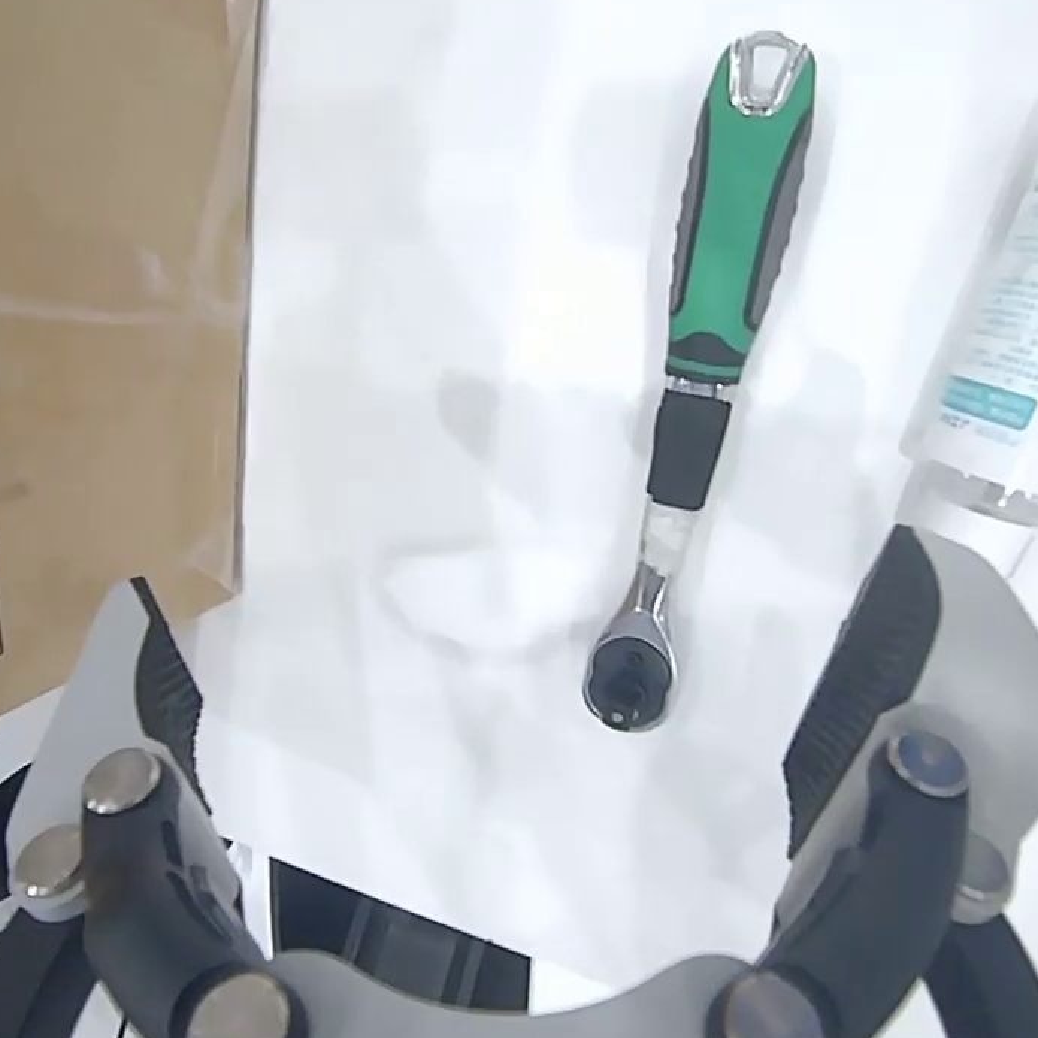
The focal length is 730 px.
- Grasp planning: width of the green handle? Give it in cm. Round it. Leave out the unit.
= 3
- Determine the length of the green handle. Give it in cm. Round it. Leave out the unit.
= 9
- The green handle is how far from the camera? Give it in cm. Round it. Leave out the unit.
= 18
